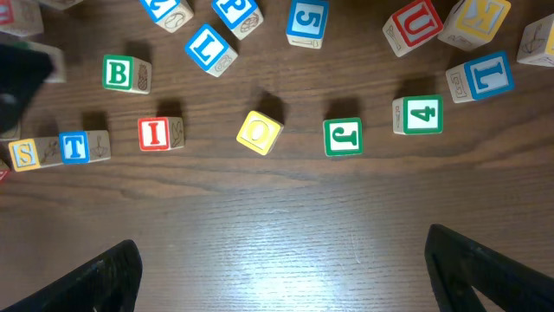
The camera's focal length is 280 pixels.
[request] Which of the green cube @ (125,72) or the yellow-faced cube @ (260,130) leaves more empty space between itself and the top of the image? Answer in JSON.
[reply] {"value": "the yellow-faced cube"}
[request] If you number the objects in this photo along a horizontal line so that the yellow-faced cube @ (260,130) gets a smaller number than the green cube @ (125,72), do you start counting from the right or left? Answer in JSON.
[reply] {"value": "right"}
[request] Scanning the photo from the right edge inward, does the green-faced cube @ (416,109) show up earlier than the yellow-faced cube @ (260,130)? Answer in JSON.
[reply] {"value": "yes"}
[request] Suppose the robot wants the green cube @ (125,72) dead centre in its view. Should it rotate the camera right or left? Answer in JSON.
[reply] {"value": "left"}
